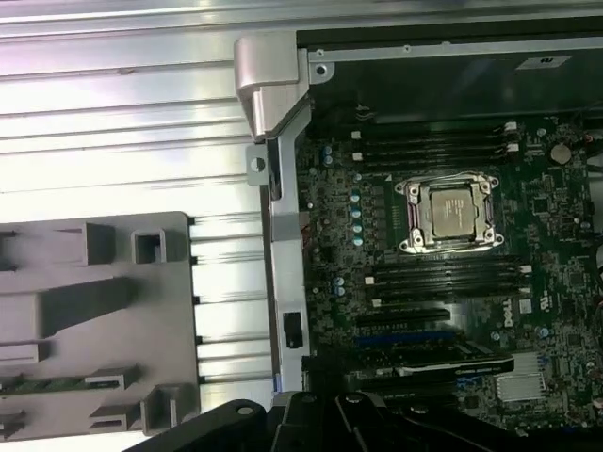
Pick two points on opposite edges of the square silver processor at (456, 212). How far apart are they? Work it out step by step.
Actual size ≈ 8.2 cm
Edges: (408, 216), (492, 210)
Size in pixels = √((492 − 408)² + (216 − 210)²) = 84 px
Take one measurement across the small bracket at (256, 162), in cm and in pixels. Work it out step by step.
Actual size ≈ 2.4 cm
Edges: (256, 144), (258, 184)
Size in pixels = √((258 − 256)² + (184 − 144)²) = 40 px
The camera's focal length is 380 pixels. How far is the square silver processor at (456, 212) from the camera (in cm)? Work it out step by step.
Depth = focal length × actual size ÷ size in pixels = 380 × 8.2 ÷ 84 = 37.1 cm
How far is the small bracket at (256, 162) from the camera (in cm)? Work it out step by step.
Depth = focal length × actual size ÷ size in pixels = 380 × 2.4 ÷ 40 = 22.8 cm
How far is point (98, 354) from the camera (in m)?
0.36
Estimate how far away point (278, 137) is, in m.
0.23
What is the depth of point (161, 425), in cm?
33.3
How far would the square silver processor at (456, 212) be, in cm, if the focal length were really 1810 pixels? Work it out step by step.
Depth = focal length × actual size ÷ size in pixels = 1810 × 8.2 ÷ 84 = 176.7 cm
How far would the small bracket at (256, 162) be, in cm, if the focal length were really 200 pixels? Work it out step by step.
Depth = focal length × actual size ÷ size in pixels = 200 × 2.4 ÷ 40 = 12.0 cm
